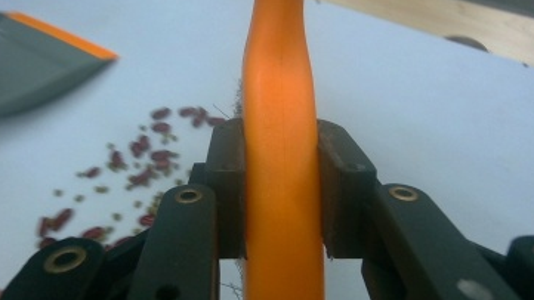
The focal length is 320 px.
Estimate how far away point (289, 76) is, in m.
0.084
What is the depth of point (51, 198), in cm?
24.3
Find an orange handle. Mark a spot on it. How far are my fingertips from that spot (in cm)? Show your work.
Where the fingertips would meet: pixel (277, 167), depth: about 11.2 cm
Orange handle: pixel (284, 290), depth: about 8.4 cm
Ahead = object depth - fingertip depth = 8.4 - 11.2 = -2.8 cm
Right of the fingertips: about 0.0 cm
Down from the fingertips: about 3.1 cm
Distance = sqrt(ahead^2 + right^2 + down^2) = sqrt((-2.8)^2 + 0.0^2 + 3.1^2) = 4.2 cm
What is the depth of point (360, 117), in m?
0.262
